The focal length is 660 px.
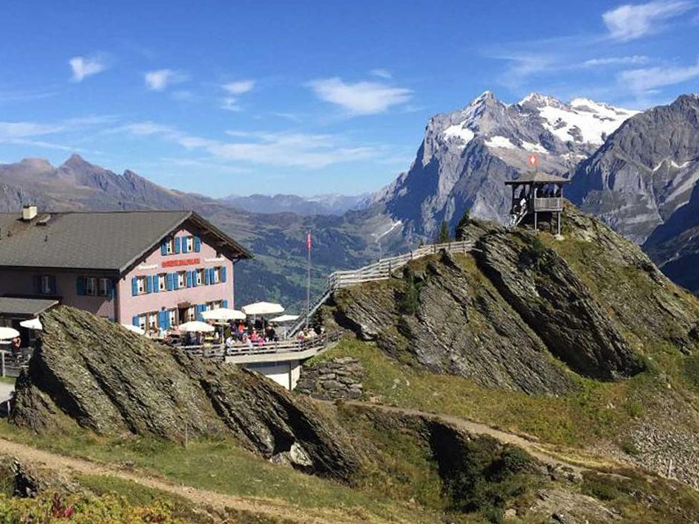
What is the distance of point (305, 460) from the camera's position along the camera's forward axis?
38959mm

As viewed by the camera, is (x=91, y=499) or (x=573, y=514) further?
(x=573, y=514)

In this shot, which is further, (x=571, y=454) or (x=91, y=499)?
(x=571, y=454)

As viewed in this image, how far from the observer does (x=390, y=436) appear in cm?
4302

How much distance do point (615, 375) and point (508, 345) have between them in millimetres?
9188

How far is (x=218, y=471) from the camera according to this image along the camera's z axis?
32.8 meters

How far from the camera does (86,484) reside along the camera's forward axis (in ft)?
86.8

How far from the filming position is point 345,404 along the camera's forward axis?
4503 centimetres

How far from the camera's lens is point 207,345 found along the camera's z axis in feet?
157

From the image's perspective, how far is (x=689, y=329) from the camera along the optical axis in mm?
65395

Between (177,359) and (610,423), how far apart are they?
110 feet

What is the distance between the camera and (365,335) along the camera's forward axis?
53942mm

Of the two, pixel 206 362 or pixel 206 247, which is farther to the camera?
pixel 206 247

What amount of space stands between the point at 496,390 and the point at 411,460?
48.4 ft

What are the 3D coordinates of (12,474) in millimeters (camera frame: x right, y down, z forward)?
(-13436, 8501, 26373)

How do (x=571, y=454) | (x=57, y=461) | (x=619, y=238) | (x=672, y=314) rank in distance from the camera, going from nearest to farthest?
1. (x=57, y=461)
2. (x=571, y=454)
3. (x=672, y=314)
4. (x=619, y=238)

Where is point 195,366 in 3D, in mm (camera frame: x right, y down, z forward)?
(-9288, 6319, 40027)

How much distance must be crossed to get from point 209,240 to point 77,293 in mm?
13648

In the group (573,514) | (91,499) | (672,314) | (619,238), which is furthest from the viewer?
(619,238)

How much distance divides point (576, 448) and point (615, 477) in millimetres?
8795

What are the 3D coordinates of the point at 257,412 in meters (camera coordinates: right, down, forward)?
(-5.53, 9.00, 39.73)

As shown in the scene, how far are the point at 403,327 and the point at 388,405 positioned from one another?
10436 mm

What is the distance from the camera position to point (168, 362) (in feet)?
129
